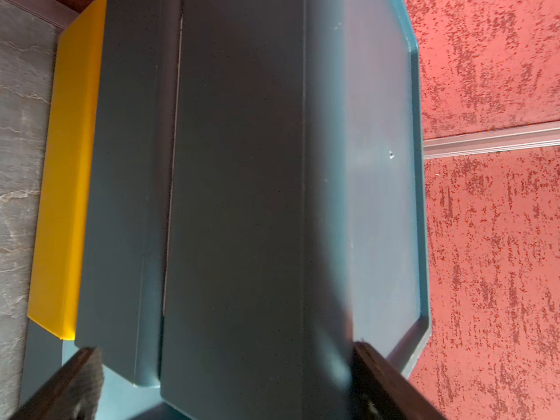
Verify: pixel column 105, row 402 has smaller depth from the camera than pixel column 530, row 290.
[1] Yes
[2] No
1
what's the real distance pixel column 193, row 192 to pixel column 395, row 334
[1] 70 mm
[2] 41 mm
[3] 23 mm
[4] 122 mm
4
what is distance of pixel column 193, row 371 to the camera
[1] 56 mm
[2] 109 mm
2
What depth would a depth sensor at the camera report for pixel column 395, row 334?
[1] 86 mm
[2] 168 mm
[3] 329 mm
2
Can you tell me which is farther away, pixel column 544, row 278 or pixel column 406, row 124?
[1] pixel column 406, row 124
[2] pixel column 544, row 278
2
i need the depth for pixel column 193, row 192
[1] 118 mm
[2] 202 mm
1
